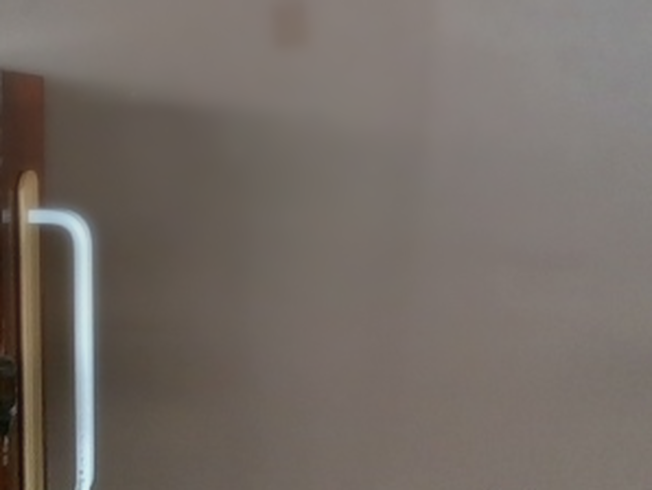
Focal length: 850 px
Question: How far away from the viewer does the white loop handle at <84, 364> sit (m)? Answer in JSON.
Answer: {"value_m": 0.460}

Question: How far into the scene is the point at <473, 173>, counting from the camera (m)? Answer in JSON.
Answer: {"value_m": 0.611}

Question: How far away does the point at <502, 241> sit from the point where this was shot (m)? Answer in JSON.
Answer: {"value_m": 0.621}

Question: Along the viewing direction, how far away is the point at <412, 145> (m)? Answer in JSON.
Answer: {"value_m": 0.605}

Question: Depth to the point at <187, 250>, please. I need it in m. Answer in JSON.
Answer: {"value_m": 0.611}

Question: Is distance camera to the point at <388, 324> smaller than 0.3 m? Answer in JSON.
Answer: {"value": false}

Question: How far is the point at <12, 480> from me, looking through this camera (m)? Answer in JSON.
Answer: {"value_m": 0.438}

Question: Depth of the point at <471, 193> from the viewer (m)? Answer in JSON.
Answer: {"value_m": 0.614}

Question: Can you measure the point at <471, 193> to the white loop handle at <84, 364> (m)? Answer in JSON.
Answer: {"value_m": 0.299}

